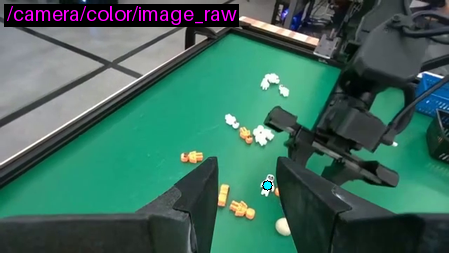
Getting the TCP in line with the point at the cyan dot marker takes 5.4 centimetres to the right and 15.0 centimetres down.
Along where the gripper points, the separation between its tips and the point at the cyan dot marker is 20.9 centimetres.
